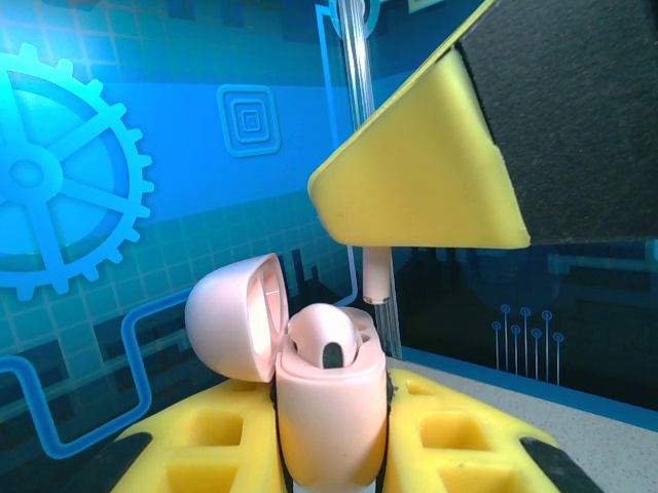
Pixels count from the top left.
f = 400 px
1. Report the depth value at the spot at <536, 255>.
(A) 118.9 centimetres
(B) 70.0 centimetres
B
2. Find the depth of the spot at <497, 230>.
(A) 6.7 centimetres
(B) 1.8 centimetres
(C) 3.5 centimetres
A
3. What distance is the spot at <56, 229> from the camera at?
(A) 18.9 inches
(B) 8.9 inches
A
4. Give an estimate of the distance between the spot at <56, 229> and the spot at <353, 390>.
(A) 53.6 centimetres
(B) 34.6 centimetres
A
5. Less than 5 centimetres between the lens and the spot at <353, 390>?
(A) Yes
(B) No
B
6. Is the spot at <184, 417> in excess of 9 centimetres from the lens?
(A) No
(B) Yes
A
